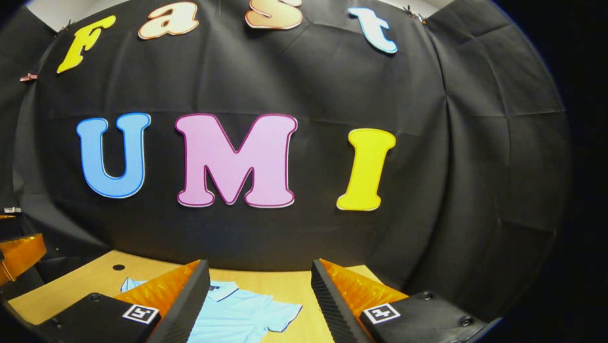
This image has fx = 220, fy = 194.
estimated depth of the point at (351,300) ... 8.1 cm
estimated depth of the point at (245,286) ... 57.6 cm
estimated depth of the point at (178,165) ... 54.1 cm
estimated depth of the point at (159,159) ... 52.2 cm
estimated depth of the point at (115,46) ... 42.3 cm
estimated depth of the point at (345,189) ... 67.4 cm
